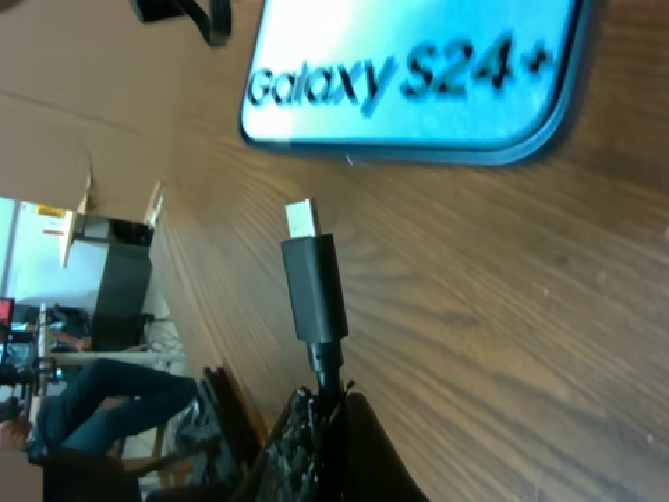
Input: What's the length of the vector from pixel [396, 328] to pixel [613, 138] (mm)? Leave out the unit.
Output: 147
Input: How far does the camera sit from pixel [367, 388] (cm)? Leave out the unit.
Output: 28
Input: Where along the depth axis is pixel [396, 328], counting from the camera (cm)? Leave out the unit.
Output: 27
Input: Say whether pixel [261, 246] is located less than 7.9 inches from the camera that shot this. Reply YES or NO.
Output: NO.
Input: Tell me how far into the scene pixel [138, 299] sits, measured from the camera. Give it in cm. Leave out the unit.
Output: 416
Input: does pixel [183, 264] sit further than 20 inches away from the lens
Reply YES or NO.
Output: YES.
